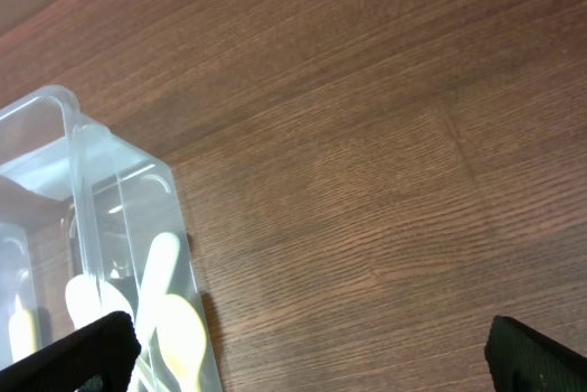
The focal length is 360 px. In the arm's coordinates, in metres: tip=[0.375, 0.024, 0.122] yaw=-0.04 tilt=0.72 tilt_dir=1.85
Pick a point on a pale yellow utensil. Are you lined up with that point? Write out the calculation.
Pale yellow utensil: at (178, 326)
Spot straight below the gripper: (370, 308)
Offset right in the picture ≈ -0.124 m
Offset up in the picture ≈ -0.013 m
Picture right, in the arm's axes = (cos(yaw), sin(yaw)) = (cos(-0.04), sin(-0.04)) = (0.999, -0.040)
Picture up, in the arm's axes = (-sin(yaw), cos(yaw)) = (0.040, 0.999)
Move = offset right × picture right + offset up × picture up = -0.124 × (0.999, -0.040) + (-0.013) × (0.040, 0.999) = (-0.124, -0.008) m
New position = tip + move = (0.375, 0.024) + (-0.124, -0.008) = (0.251, 0.016) m
Length of the move = √((-0.124)² + (-0.008)²) = 0.124 m
Lined up (within 0.02 m)? 0.124 ≥ 0.02, so no
